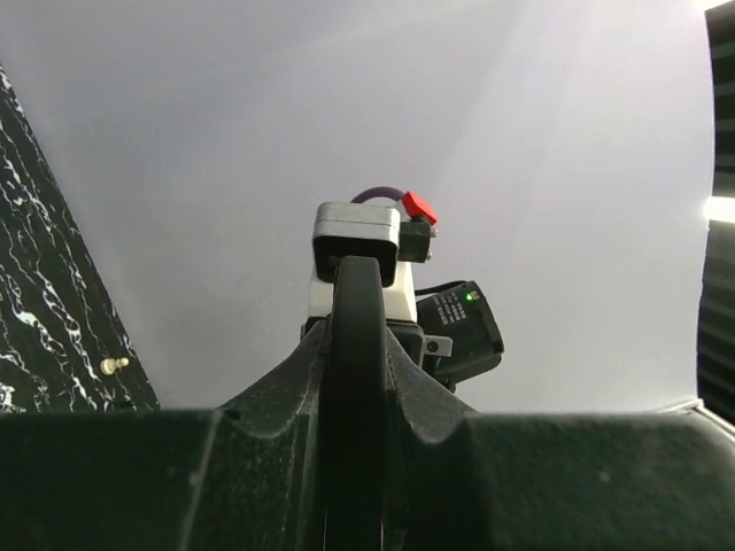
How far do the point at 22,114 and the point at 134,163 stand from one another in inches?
5.81

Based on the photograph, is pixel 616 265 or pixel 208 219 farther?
pixel 616 265

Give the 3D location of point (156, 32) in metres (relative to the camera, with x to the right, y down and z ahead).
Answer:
(-0.284, -0.347, 0.625)

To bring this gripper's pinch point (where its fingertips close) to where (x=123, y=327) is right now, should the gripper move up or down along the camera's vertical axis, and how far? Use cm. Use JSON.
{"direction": "down", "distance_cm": 5.7}

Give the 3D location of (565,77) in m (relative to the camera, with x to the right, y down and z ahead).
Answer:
(0.300, -0.293, 0.646)

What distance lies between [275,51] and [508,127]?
14.01 inches

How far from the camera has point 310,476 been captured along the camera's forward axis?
7.3 cm

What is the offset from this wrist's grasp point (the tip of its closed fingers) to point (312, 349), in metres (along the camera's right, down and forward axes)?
(-0.010, 0.000, -0.034)

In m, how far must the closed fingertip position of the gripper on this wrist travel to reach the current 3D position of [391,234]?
0.076

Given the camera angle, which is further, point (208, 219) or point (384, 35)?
point (208, 219)

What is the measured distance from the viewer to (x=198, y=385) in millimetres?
761

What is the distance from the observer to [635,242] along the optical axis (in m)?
0.725

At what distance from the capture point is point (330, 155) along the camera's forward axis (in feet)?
2.189

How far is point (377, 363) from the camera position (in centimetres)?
10.2

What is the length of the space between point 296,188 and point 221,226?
0.430ft

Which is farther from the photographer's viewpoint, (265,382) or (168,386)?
(168,386)

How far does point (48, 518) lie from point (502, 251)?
0.734m

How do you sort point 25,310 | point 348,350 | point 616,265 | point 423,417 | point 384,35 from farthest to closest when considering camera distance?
point 616,265, point 384,35, point 25,310, point 348,350, point 423,417

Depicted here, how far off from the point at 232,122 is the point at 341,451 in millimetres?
647

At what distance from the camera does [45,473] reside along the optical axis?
0.102 feet

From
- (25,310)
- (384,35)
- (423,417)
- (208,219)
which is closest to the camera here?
(423,417)

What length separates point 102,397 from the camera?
0.589 metres

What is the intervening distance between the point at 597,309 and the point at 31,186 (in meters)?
0.867

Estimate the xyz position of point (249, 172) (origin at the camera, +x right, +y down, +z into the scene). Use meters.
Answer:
(-0.164, -0.160, 0.674)

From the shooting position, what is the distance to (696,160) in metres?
0.691

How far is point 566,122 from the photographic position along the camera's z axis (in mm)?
663

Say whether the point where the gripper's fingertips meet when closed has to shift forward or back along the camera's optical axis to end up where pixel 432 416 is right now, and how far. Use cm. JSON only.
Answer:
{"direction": "back", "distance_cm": 7.4}
